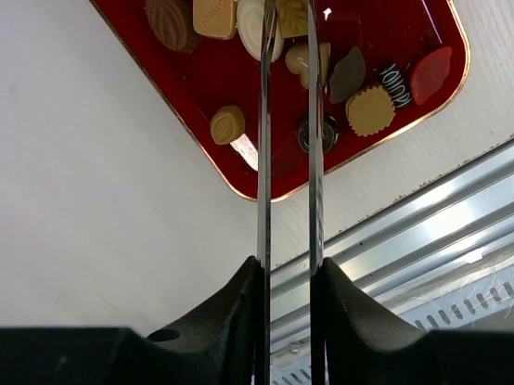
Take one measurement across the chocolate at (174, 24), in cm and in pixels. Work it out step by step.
Real size: about 2.4 cm
Edges: (153, 31), (191, 19)
Apparent size = sqrt((191 - 153)^2 + (31 - 19)^2) = 40 px
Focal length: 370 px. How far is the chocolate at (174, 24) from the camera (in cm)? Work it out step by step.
Distance = focal length * real size / apparent size = 370 * 2.4 / 40 = 22.2 cm
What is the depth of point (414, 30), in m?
0.209
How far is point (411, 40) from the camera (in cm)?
21.2
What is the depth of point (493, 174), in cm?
24.8
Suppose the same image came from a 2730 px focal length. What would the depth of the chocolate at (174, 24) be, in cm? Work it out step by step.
Distance = focal length * real size / apparent size = 2730 * 2.4 / 40 = 163.8 cm
